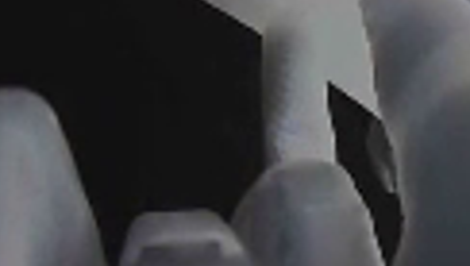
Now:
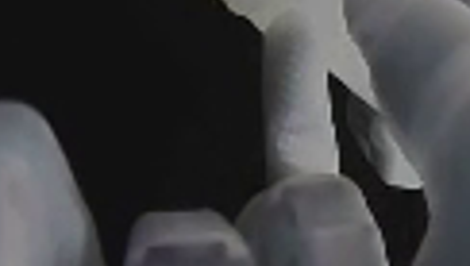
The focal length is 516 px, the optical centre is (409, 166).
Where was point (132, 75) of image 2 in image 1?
[143, 96]
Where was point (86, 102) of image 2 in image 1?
[97, 117]
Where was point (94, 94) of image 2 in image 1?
[105, 110]
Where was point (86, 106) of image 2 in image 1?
[97, 121]
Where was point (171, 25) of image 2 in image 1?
[182, 51]
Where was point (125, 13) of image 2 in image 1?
[138, 36]
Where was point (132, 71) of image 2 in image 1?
[143, 92]
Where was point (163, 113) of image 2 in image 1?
[171, 136]
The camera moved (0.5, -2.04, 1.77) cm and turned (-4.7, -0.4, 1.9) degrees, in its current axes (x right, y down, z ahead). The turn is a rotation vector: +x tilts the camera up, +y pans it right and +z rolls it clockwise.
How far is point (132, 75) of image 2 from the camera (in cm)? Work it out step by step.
In image 1: (143, 96)
Lens distortion: too large to triangulate
Estimated depth ~ 61.3 cm
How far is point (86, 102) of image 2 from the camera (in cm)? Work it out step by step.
In image 1: (97, 117)
Lens distortion: too large to triangulate
Estimated depth ~ 55.2 cm
